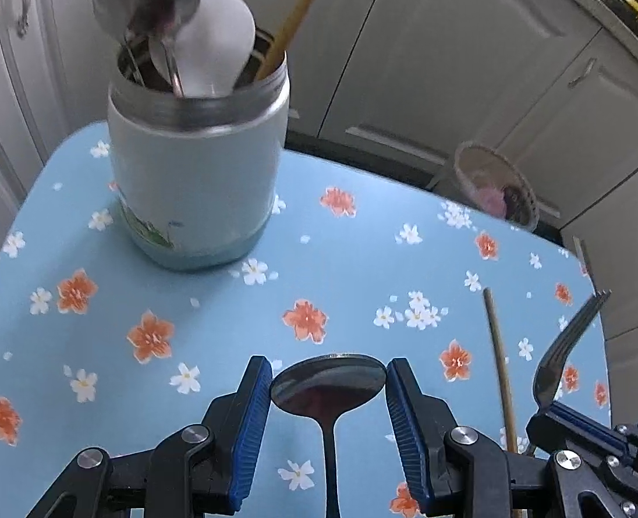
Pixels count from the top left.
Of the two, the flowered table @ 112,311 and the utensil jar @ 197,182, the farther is the flowered table.
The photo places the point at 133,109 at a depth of 12.5 centimetres.
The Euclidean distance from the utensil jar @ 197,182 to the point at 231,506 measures 13.4 centimetres.
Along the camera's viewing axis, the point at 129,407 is 17.6 centimetres out.
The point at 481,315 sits 27.5 centimetres from the camera.
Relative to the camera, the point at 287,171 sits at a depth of 28.6 centimetres.
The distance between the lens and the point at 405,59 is 69.8 centimetres.
